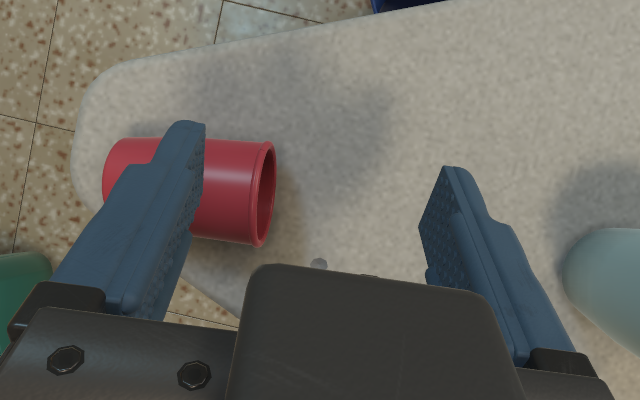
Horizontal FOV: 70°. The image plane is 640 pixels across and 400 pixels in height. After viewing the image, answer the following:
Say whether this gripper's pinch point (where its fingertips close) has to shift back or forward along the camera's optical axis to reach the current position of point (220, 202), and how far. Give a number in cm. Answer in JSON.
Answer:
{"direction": "forward", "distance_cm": 6.3}

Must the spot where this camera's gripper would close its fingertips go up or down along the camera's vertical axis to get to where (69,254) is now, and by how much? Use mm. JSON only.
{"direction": "down", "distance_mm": 18}

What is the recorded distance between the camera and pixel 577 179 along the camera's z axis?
27.0 cm

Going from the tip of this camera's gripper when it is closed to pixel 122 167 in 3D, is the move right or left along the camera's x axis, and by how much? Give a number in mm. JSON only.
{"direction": "left", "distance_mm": 98}

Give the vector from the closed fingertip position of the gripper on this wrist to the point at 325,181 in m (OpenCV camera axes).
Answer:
(0.003, -0.004, 0.114)

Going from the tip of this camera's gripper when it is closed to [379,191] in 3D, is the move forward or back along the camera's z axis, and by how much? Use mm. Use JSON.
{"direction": "forward", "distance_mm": 114}

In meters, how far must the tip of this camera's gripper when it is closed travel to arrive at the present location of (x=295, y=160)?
0.12

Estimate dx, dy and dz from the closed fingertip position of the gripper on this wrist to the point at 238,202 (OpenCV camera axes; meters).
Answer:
(-0.039, 0.009, 0.062)

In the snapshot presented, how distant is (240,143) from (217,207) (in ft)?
0.12

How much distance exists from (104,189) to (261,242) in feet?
0.27

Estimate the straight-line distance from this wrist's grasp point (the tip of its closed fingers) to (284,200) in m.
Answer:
0.12

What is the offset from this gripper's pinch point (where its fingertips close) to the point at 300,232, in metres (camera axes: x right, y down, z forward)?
(-0.012, 0.027, 0.117)

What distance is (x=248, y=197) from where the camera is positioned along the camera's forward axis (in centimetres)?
21.9

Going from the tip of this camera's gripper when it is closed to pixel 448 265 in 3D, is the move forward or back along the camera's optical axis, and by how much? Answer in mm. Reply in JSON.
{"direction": "back", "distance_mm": 24}

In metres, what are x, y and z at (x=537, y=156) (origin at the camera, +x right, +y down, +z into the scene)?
(0.129, -0.026, 0.269)

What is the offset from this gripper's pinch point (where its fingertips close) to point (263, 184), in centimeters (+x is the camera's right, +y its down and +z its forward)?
(-3.4, -0.2, 11.3)

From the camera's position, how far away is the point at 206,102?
0.27 metres

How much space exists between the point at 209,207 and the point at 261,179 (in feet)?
0.18

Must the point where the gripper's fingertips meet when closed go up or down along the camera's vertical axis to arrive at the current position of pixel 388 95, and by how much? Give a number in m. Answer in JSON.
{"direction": "up", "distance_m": 0.054}

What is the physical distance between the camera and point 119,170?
227 millimetres
